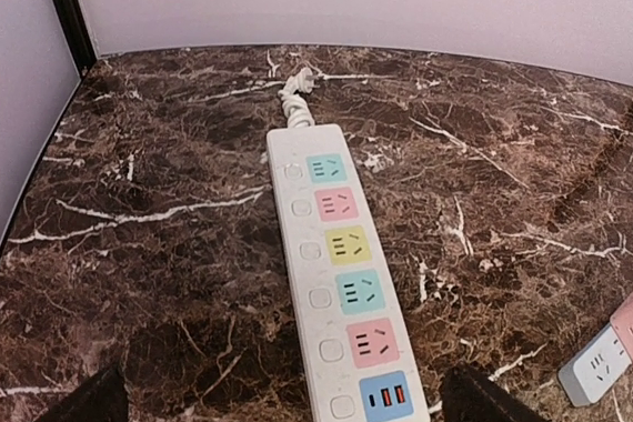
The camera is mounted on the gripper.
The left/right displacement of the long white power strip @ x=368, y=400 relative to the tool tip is 2.2 in right.
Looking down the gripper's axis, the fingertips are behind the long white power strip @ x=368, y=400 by 3.5 in.
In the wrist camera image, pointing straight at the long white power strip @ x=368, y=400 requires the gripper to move down.
